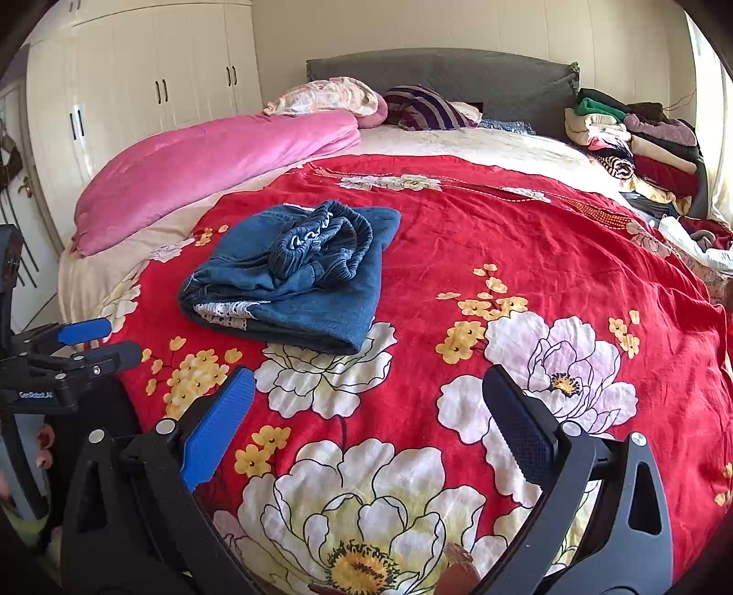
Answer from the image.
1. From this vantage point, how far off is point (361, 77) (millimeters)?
1749
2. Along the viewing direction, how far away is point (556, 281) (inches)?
10.2
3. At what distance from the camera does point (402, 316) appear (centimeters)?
23.4
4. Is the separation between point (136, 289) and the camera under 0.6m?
yes
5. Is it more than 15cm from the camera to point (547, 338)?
yes
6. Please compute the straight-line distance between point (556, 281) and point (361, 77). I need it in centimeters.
225.9
